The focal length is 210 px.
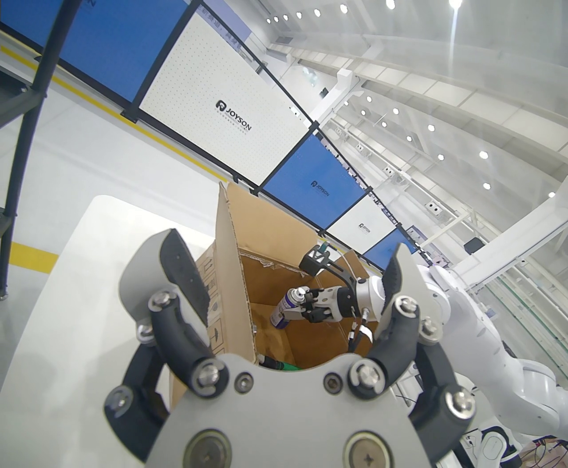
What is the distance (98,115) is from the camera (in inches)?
65.26

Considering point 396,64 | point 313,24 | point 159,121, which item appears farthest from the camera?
point 313,24

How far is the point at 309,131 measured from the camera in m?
2.427

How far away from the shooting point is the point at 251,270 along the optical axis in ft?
1.451

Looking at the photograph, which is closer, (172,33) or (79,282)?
(79,282)

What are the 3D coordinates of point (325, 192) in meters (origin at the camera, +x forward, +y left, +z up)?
(3.086, -0.524, 0.607)

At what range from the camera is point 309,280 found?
0.557m

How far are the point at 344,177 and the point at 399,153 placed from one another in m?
4.800

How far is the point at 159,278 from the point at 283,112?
251.4 centimetres

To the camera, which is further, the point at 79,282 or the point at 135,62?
the point at 135,62

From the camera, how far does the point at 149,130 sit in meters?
2.037

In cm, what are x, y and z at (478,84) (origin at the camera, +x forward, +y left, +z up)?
(394.6, -384.5, 307.3)

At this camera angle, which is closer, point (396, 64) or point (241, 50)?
point (241, 50)

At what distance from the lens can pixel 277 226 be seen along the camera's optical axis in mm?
486

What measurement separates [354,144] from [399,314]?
299.08 inches

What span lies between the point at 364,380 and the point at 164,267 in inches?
3.07

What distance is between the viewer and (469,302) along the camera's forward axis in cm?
28.7

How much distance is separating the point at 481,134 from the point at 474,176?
47.56 inches

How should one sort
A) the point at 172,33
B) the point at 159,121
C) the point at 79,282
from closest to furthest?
the point at 79,282, the point at 172,33, the point at 159,121

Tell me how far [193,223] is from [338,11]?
22.699ft

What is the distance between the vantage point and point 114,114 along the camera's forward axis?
5.974ft

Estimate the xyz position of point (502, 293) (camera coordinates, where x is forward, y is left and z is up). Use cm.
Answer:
(496.8, -535.4, -148.7)

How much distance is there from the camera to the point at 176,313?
2.93 inches
